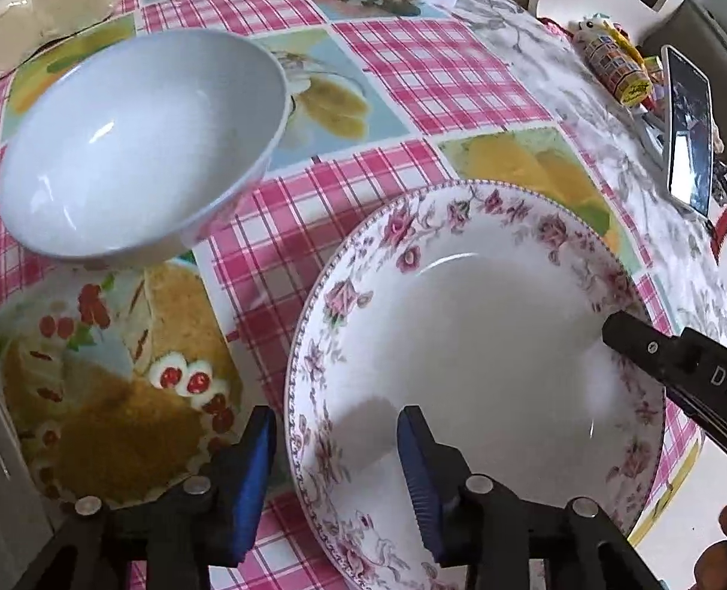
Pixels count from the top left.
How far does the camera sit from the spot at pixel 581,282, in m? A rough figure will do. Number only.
0.16
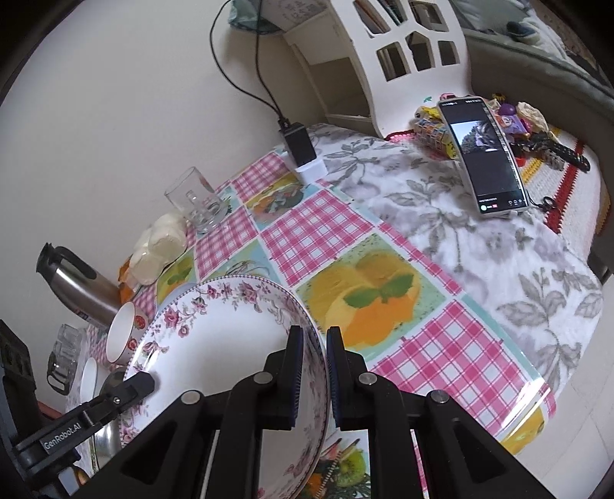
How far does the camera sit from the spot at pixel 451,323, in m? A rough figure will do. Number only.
0.18
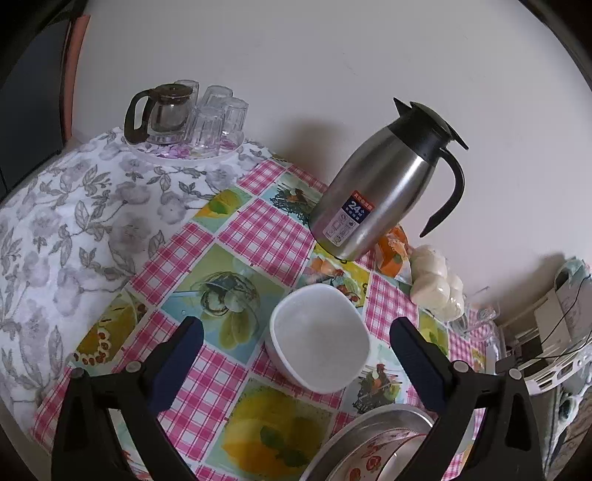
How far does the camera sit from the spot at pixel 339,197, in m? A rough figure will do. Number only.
0.33
